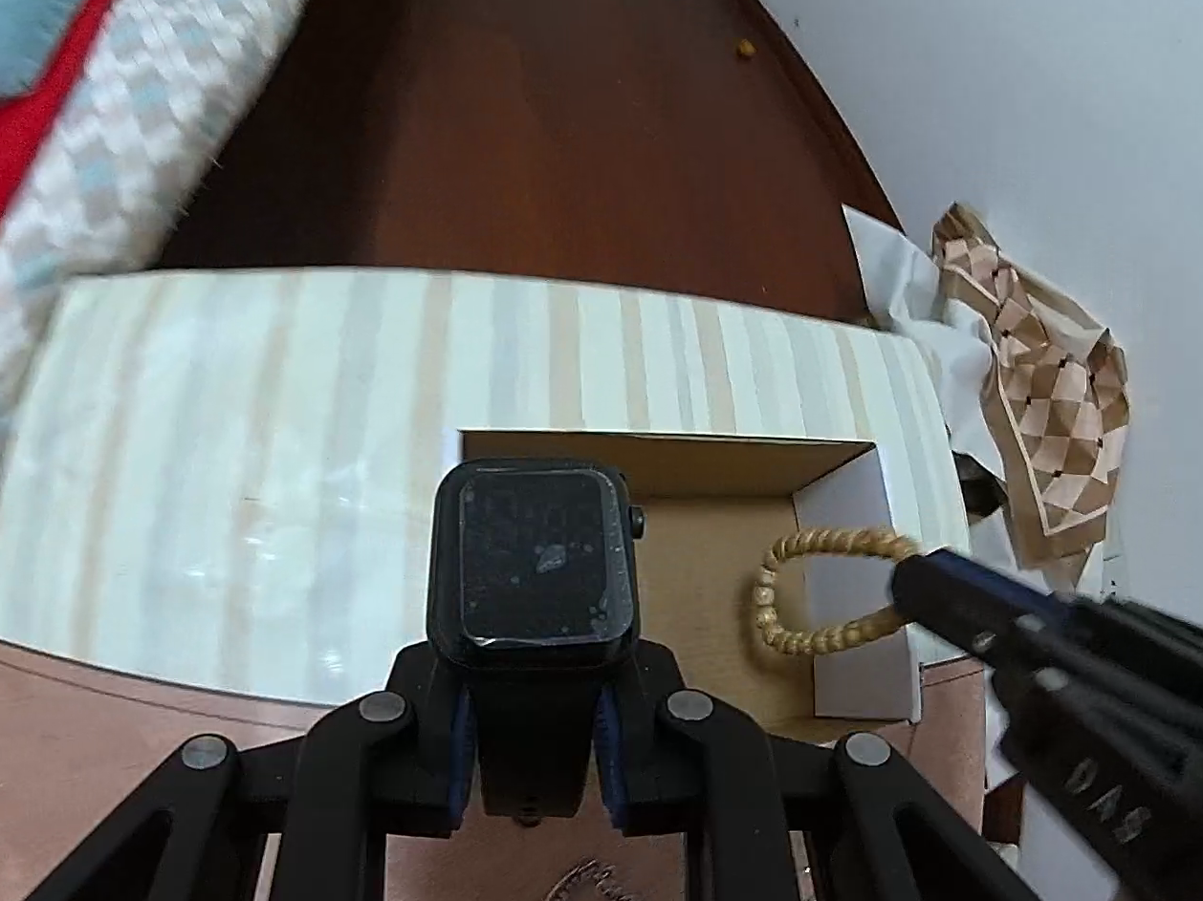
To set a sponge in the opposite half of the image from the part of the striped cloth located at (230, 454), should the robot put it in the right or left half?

Right

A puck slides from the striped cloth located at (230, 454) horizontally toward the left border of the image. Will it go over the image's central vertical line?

No

